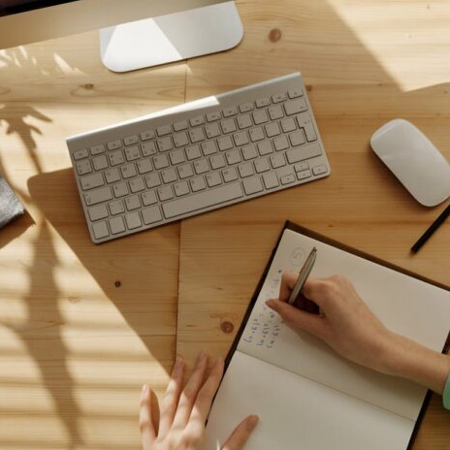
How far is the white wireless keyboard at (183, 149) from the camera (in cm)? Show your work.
Edges: (78, 193), (316, 122)
Real size ~ 29.0 cm
Size in the image = sqrt((316 - 78)**2 + (193 - 122)**2) = 248 px
Focal length ~ 750 px
Depth = focal length * real size / size in the image = 750 * 29.0 / 248 = 87.7 cm
